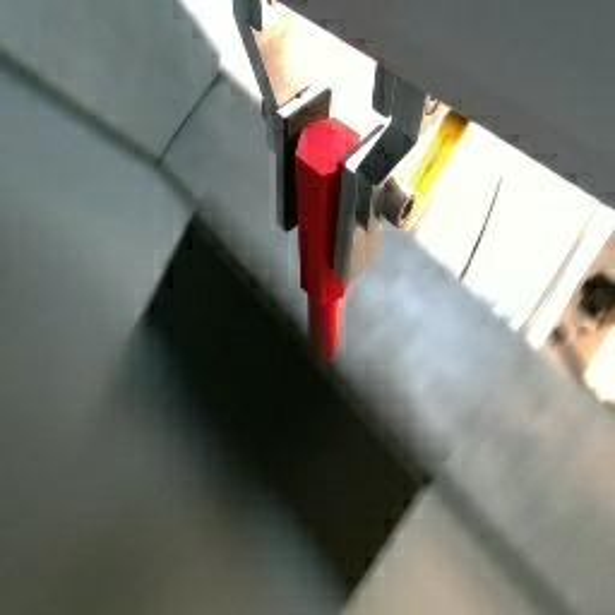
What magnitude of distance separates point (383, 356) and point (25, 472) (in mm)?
329

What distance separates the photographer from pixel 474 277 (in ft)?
1.70

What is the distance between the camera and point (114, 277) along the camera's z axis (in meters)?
0.18

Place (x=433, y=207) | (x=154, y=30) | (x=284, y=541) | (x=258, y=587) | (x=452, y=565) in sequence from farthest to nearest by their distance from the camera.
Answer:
(x=433, y=207), (x=154, y=30), (x=452, y=565), (x=284, y=541), (x=258, y=587)

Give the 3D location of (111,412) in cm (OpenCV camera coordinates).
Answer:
(-5.9, 2.4, 11.7)

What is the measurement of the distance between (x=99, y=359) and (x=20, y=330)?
0.080 feet

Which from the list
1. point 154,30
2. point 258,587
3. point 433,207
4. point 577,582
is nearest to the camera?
point 258,587

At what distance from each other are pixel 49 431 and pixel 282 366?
7.2cm

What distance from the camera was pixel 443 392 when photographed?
0.37 meters

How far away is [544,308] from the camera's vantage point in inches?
18.71

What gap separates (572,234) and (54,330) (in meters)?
0.56

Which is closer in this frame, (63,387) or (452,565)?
(63,387)

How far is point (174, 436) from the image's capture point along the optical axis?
13.0 centimetres

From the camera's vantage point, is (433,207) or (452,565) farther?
(433,207)

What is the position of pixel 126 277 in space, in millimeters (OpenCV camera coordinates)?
(-89, -13, 192)

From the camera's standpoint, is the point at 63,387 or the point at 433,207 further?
the point at 433,207

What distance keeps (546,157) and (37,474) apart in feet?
0.38

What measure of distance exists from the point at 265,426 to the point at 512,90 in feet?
0.35

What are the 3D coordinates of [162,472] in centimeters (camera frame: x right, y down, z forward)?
(-4.2, 3.7, 11.4)

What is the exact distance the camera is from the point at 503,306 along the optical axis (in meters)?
0.49

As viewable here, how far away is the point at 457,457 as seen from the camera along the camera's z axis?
1.106 ft

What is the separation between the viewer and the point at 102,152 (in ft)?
1.11

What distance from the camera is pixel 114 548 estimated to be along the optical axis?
0.09 metres
